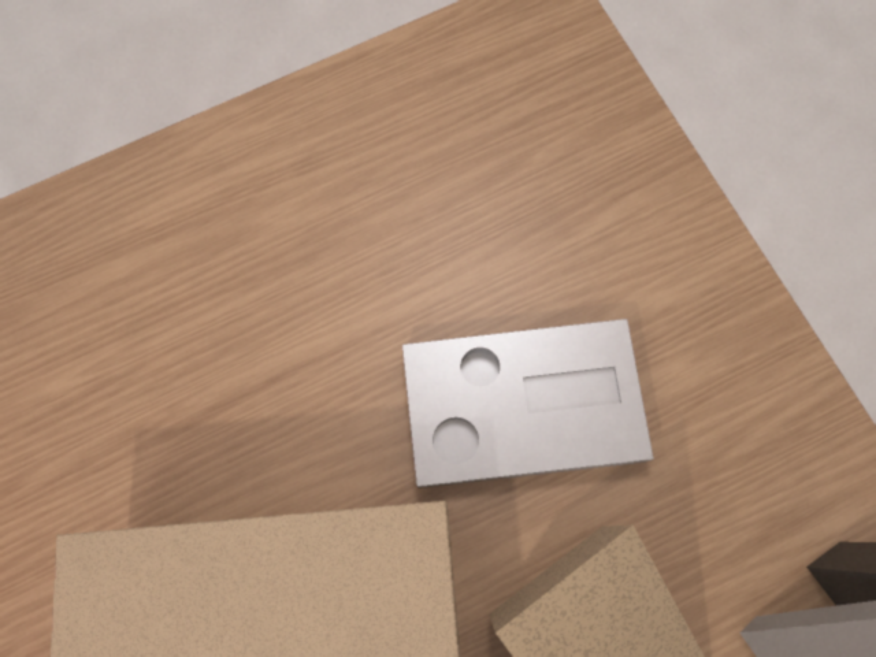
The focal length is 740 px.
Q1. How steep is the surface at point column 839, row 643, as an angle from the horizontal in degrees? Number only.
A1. 72

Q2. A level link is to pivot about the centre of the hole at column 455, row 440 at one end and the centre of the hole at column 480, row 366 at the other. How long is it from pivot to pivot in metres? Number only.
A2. 0.059

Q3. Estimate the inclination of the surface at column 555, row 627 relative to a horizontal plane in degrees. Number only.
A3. 40

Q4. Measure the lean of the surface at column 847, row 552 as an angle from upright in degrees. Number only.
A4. 0

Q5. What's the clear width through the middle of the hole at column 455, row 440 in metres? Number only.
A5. 0.035

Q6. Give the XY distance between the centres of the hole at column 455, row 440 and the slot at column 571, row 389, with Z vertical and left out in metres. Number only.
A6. 0.096

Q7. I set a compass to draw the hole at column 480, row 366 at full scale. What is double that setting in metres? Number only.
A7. 0.031

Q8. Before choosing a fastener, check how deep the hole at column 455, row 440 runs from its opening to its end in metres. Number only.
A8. 0.011

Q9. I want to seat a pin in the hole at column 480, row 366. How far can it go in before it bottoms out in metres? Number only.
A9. 0.017

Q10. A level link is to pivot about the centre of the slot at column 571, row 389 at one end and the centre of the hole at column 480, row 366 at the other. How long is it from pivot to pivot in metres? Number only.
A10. 0.071

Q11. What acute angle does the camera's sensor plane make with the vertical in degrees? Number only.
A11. 75

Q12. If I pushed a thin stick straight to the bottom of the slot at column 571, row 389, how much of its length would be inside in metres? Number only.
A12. 0.005

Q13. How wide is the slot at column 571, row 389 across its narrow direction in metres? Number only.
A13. 0.028

